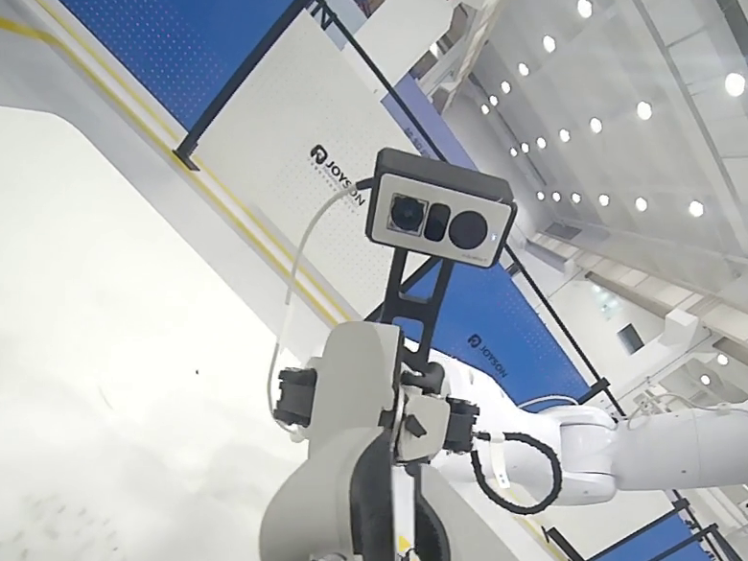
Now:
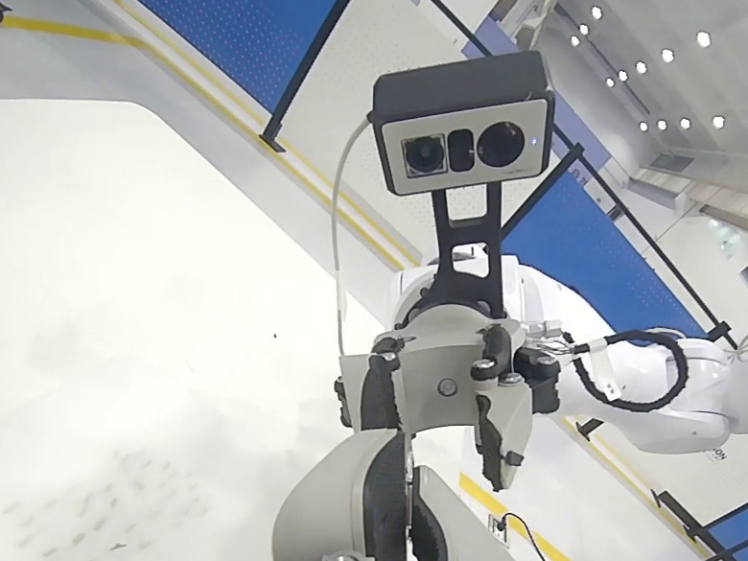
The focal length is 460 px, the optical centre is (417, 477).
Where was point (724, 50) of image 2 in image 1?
[612, 137]
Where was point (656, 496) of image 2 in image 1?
[545, 532]
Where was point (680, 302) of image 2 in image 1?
[567, 356]
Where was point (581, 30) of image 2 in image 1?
[491, 100]
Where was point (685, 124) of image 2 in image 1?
[575, 198]
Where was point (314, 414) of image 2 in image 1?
[237, 457]
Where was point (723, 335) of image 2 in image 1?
[603, 389]
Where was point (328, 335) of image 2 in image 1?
[250, 373]
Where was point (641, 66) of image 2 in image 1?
[541, 142]
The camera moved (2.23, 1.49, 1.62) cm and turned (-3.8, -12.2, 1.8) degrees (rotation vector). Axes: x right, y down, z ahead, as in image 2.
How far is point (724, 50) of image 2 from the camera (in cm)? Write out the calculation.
Same point in image 1: (612, 137)
Lens distortion: too large to triangulate
Estimated depth ~ 436.4 cm
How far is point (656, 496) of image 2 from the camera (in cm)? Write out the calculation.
Same point in image 1: (545, 532)
Lens distortion: small
Corrected for the turn = (545, 532) rotated by (3.8, 12.2, -1.8) degrees = (659, 499)
Shift in x = 659 - 656 = 3 px, too small to triangulate
Estimated depth ~ 413.6 cm
